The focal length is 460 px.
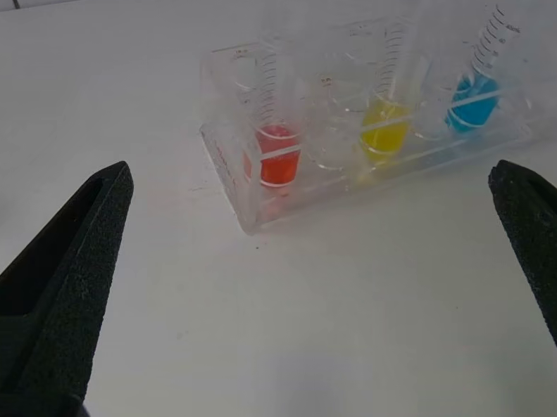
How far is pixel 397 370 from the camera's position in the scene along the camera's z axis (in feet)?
0.83

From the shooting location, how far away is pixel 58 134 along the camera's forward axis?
0.31m

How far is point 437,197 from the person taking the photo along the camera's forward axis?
0.32 m

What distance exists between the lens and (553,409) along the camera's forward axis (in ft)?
0.83

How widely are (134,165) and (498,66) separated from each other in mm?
247

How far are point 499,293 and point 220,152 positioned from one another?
0.662ft

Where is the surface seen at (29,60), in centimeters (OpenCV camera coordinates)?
(-19.0, -11.3, 33.9)

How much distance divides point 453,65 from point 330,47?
0.11 m

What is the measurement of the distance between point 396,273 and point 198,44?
241mm

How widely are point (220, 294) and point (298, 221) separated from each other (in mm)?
70

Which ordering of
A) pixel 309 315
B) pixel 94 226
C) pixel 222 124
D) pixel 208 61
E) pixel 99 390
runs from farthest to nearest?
pixel 208 61, pixel 222 124, pixel 309 315, pixel 99 390, pixel 94 226

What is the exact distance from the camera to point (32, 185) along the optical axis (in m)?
0.29

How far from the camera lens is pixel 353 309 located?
26.9 cm

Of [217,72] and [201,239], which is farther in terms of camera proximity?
[217,72]

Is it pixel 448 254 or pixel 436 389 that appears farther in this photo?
pixel 448 254

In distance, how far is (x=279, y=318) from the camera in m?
0.26

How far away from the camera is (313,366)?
0.816 ft

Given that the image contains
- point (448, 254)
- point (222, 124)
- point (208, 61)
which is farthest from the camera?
point (208, 61)

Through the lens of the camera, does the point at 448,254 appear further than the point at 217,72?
No

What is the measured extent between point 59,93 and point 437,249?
0.29 meters

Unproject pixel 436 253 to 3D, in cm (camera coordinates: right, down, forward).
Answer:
(10.2, 2.9, 29.5)

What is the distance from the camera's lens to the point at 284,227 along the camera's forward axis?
0.29m

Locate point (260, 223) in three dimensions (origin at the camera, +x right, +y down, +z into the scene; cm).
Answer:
(-1.1, 1.0, 29.0)
